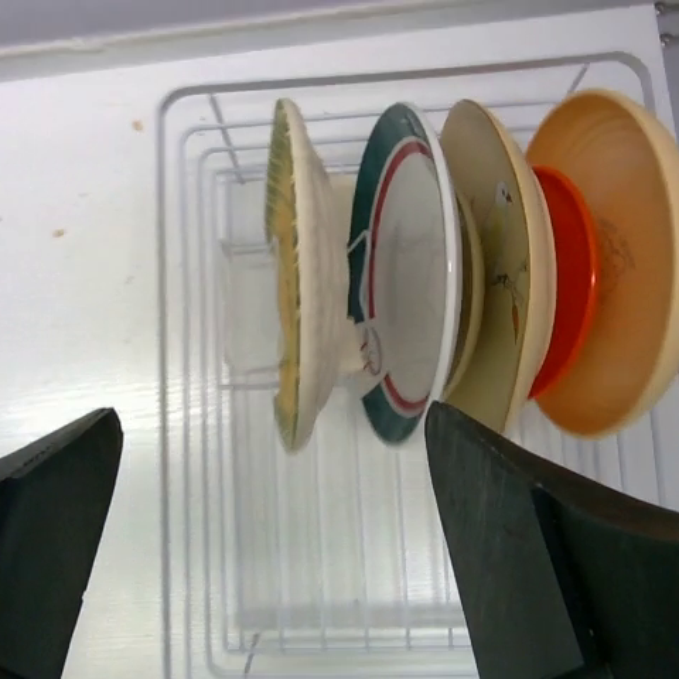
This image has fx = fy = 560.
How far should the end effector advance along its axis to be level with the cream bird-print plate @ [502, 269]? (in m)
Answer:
0.146m
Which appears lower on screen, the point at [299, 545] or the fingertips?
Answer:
The point at [299, 545]
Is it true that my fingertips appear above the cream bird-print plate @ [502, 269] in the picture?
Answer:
No
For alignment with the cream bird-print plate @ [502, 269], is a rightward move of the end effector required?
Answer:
Yes
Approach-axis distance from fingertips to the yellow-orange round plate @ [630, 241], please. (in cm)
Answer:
13.0cm
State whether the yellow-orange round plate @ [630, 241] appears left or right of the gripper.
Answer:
Right
